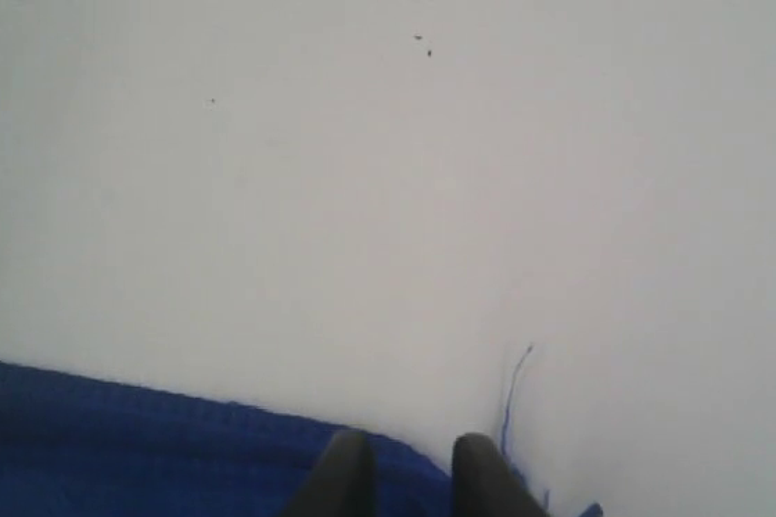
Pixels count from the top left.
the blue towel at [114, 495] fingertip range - 8.0 cm.
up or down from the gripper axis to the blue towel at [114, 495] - Down.
